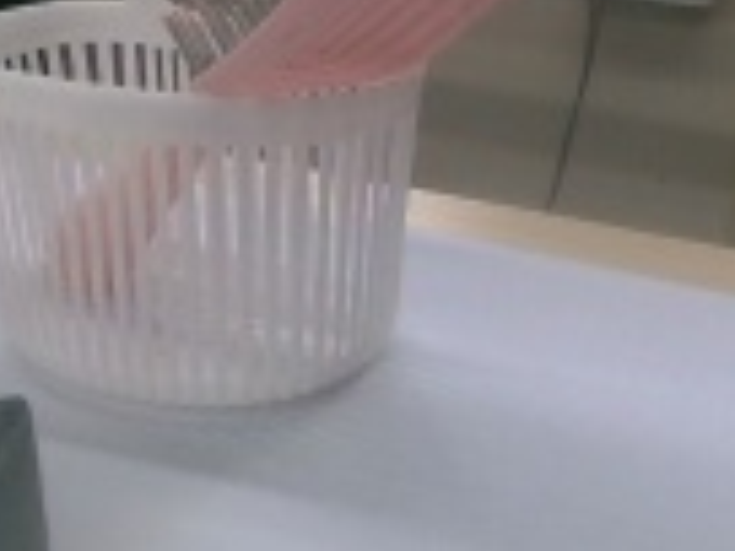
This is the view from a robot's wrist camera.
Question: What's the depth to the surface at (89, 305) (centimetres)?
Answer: 33.4

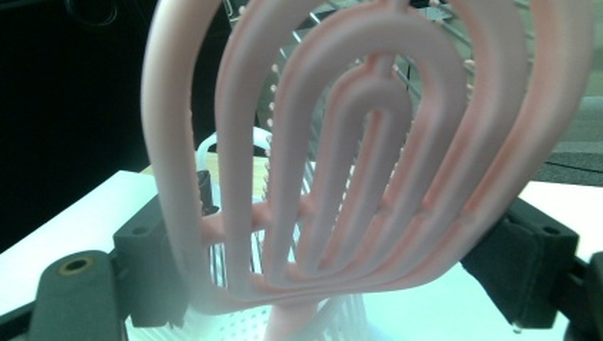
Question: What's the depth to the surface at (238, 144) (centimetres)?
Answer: 6.2

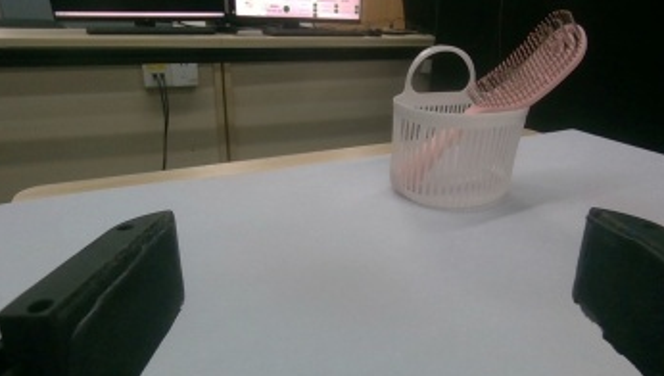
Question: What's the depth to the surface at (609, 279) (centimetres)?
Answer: 8.1

